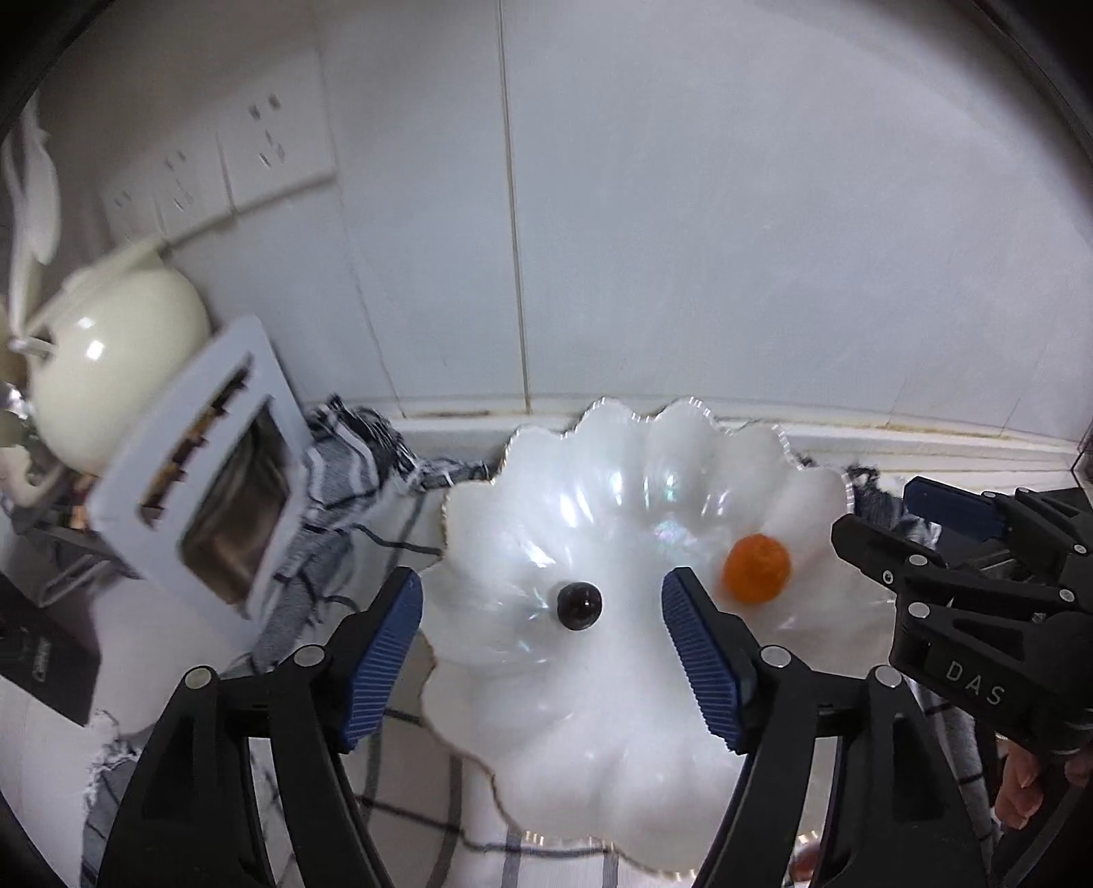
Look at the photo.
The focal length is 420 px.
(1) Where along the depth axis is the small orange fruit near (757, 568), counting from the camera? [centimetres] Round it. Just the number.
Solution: 23
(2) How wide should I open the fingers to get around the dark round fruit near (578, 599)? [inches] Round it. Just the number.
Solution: 1
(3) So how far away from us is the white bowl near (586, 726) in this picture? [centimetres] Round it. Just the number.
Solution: 20
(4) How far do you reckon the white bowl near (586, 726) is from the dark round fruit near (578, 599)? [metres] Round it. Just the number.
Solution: 0.08
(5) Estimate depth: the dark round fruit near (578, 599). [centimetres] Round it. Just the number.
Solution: 23
